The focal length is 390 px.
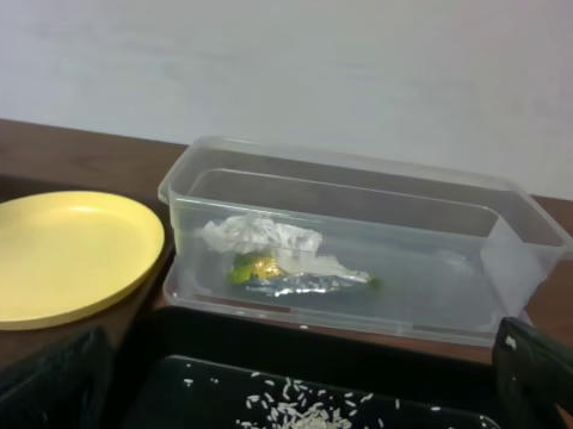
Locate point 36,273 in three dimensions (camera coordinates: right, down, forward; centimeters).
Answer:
(-21.4, 5.1, 33.4)

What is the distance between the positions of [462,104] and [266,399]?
482 mm

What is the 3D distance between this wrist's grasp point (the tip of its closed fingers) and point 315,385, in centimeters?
19.7

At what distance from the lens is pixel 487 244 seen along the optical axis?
14.45 inches

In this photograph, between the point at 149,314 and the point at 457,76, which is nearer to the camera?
the point at 149,314

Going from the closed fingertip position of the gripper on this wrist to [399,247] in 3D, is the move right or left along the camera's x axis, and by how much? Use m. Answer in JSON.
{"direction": "right", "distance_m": 0.094}

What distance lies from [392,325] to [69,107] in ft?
1.885

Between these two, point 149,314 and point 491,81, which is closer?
point 149,314

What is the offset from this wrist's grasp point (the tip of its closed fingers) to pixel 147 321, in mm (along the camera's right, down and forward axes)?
(-95, 38, 167)

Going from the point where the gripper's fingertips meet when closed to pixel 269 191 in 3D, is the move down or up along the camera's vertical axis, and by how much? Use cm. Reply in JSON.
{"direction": "up", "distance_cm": 5.8}

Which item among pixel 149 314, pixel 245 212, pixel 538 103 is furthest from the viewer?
pixel 538 103

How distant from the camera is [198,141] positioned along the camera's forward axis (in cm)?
36.2

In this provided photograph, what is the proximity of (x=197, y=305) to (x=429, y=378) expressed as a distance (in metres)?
0.185

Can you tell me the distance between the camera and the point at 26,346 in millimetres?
274

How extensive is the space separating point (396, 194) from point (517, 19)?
1.012 ft

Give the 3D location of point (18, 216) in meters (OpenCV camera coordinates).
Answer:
(-0.266, 0.002, 0.388)

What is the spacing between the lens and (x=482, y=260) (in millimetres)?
383

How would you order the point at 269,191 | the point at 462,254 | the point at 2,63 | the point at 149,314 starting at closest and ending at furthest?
1. the point at 149,314
2. the point at 462,254
3. the point at 269,191
4. the point at 2,63

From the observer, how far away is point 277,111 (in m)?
0.578

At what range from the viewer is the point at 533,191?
60.1 cm

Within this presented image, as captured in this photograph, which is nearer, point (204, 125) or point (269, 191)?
point (269, 191)

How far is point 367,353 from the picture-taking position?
263 mm

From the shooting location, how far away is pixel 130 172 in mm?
523

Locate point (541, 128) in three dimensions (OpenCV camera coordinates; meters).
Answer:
(0.372, -0.126, 0.552)

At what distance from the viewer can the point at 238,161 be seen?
383 millimetres

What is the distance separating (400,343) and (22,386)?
29.1 centimetres

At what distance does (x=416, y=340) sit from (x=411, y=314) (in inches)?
0.99
